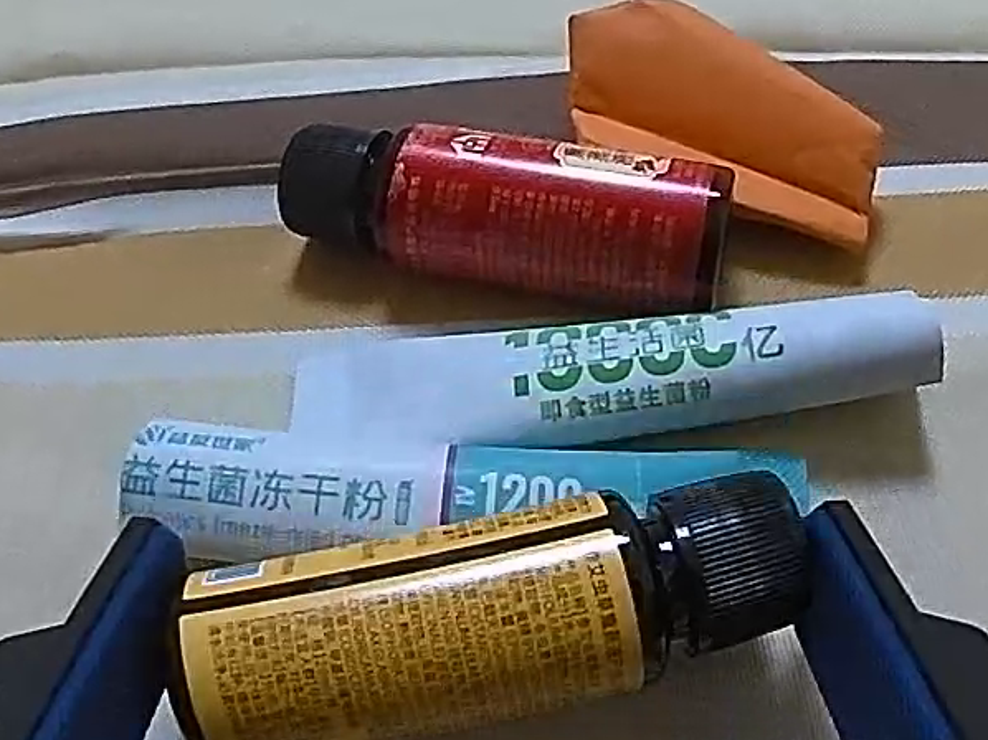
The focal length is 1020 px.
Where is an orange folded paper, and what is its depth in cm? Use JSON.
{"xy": [722, 116], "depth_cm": 16.8}
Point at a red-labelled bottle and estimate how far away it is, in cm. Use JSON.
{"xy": [508, 215], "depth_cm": 15.0}
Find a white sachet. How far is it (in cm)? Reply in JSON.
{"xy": [640, 372], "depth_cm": 13.8}
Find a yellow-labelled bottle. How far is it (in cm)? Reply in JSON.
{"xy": [408, 628], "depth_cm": 10.0}
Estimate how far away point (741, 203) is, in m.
0.161
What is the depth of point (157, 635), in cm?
10.3
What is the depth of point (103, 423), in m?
0.152
